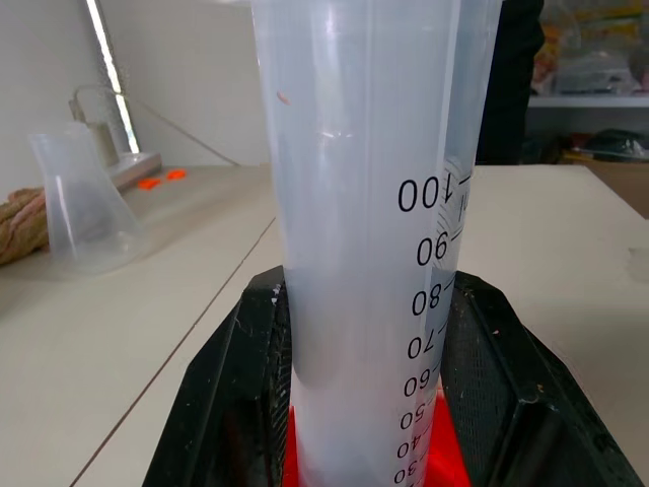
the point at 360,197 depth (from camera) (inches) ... 2.6
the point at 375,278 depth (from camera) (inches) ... 2.8
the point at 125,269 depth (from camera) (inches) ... 15.3
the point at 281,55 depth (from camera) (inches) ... 2.5
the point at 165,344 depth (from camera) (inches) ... 11.3
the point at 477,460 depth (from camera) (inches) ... 2.8
